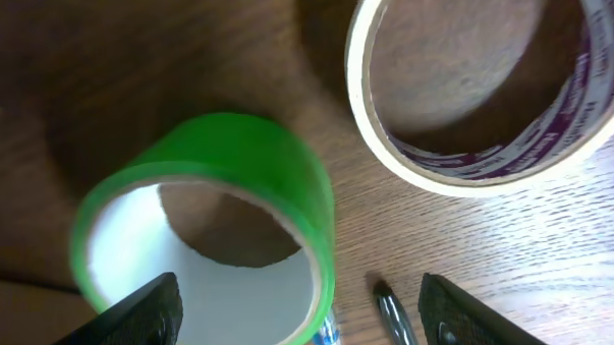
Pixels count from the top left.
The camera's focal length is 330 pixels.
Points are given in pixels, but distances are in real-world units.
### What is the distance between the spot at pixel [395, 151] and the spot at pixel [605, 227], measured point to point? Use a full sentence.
The distance of the spot at pixel [395, 151] from the spot at pixel [605, 227] is about 12 centimeters.

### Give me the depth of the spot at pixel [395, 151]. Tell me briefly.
The spot at pixel [395, 151] sits 11 centimeters from the camera.

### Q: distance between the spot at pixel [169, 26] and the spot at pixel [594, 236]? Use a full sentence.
The estimated distance from the spot at pixel [594, 236] to the spot at pixel [169, 26] is 20 centimeters.

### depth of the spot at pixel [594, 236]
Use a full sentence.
The range from the camera to the spot at pixel [594, 236] is 15 centimeters.

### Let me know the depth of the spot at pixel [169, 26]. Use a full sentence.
The range from the camera to the spot at pixel [169, 26] is 12 centimeters.

